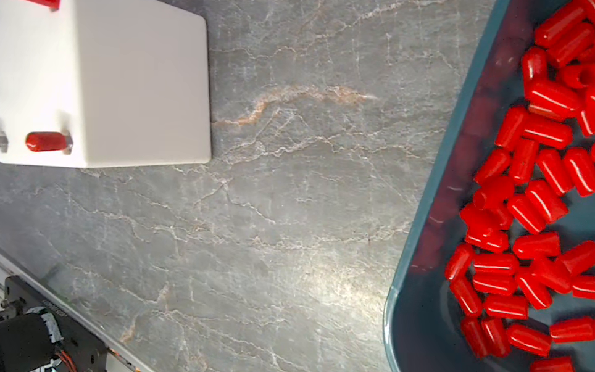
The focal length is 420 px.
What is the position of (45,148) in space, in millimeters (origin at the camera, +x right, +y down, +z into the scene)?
(-149, -19, 268)

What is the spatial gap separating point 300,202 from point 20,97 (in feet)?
0.658

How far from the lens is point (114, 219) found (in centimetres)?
44.7

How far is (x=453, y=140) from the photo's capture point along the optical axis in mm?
186

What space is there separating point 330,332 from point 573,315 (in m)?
0.164

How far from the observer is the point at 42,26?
0.283 m

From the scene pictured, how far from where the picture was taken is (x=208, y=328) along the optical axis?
384mm

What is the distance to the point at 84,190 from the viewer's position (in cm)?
47.2

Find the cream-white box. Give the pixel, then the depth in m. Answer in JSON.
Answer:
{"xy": [103, 72], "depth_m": 0.284}

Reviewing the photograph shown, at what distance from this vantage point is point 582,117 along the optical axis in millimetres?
201

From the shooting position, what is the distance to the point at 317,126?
30.3 cm

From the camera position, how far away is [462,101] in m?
0.183

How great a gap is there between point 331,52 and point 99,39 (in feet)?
0.483

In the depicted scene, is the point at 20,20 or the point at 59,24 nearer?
the point at 59,24

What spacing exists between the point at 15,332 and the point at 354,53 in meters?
0.465

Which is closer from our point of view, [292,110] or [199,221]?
[292,110]

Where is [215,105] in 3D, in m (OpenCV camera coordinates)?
(-0.065, -0.060, 0.357)

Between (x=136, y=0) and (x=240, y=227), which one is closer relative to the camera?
(x=136, y=0)
